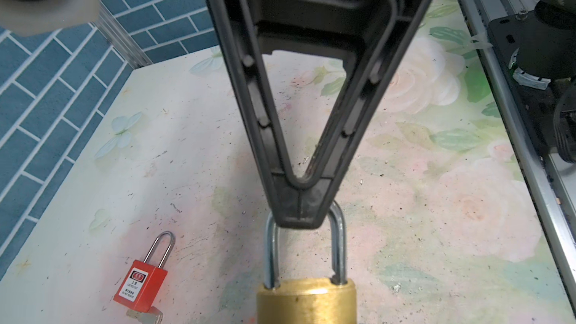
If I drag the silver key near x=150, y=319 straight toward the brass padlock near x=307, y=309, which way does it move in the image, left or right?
right
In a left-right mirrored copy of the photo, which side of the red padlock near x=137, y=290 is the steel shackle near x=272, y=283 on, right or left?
left
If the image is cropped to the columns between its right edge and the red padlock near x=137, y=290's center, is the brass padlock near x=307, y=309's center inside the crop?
yes
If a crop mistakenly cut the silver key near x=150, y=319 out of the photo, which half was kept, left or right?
right
